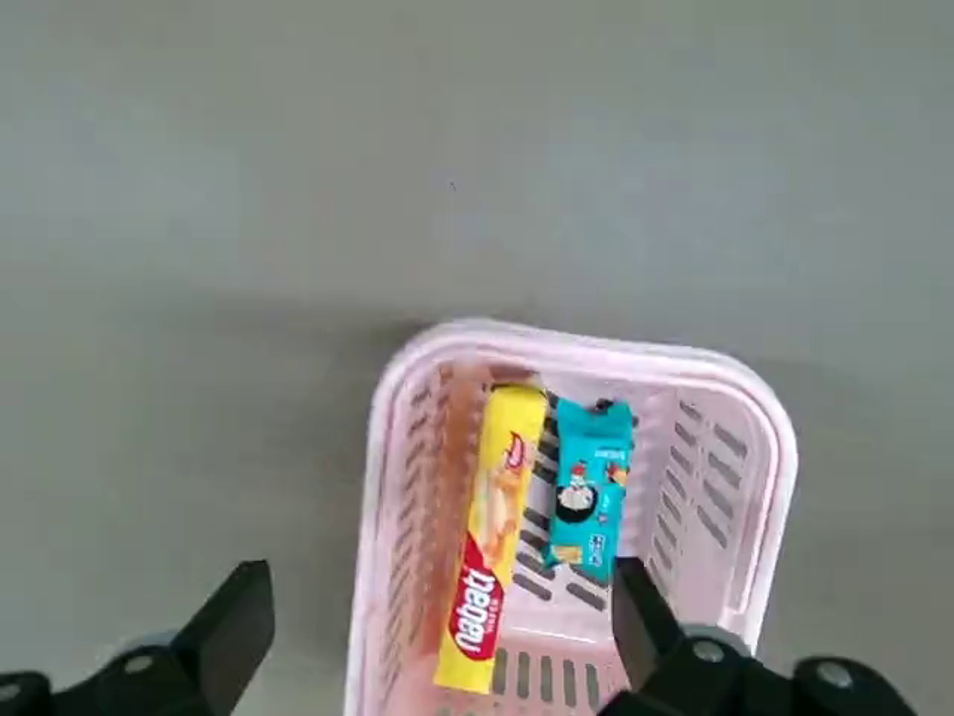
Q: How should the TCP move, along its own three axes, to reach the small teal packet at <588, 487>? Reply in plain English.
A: Move 8.1 centimetres right, 5.8 centimetres down and 23.0 centimetres forward.
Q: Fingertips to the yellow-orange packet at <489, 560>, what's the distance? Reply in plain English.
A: Something like 19.6 centimetres.
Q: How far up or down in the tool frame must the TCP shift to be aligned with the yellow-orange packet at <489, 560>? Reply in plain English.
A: Shift 8.4 centimetres down.
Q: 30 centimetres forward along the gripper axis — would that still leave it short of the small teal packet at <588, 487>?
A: Nope.
